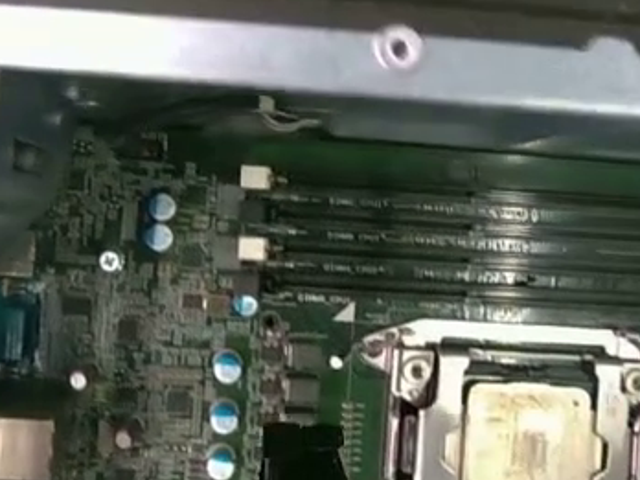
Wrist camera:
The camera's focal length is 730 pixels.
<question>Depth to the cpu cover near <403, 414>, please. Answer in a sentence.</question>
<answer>The range from the camera to the cpu cover near <403, 414> is 9.1 in.</answer>
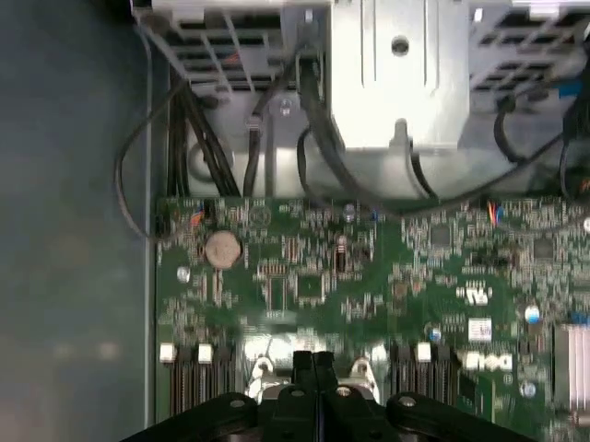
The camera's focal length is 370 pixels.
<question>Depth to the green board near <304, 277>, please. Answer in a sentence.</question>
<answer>The range from the camera to the green board near <304, 277> is 8.2 in.</answer>
